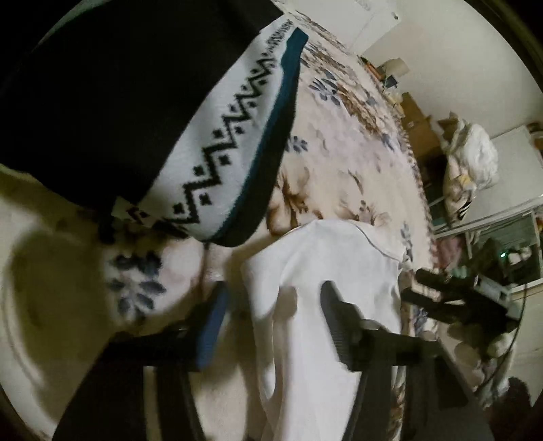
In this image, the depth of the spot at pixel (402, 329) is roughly 23 cm.
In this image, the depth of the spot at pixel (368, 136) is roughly 33 cm.
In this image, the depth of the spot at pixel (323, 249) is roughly 17 cm.
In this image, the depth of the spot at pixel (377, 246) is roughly 21 cm.
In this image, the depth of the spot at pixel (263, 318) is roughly 12 cm.
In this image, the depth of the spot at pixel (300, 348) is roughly 13 cm.
